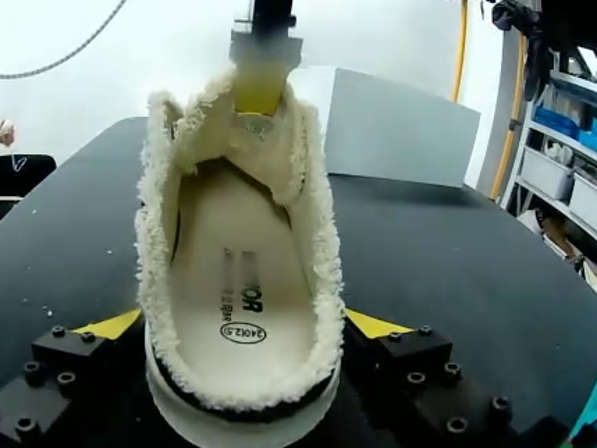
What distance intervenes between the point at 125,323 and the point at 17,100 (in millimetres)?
1739

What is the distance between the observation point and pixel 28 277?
0.400 ft

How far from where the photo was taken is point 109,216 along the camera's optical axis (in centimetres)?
20.5

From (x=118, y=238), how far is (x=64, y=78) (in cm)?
147.8

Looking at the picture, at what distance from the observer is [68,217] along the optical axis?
188mm

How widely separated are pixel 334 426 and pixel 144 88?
1518 millimetres

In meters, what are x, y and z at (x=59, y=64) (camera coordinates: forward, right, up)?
(0.910, -1.131, 0.792)

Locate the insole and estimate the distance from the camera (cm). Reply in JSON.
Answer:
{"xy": [242, 284], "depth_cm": 12.4}

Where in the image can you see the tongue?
(265, 138)

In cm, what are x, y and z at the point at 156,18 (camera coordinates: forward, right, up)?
(101.4, -62.6, 98.1)

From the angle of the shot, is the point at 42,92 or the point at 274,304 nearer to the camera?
the point at 274,304

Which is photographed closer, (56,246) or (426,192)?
(56,246)

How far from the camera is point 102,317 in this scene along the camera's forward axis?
121 millimetres

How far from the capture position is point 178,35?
109.7cm

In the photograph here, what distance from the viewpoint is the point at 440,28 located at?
1.375 m

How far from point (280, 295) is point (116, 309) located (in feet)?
0.292

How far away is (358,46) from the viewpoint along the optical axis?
1361 millimetres

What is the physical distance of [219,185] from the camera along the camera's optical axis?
0.482 ft

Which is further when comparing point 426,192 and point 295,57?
point 426,192
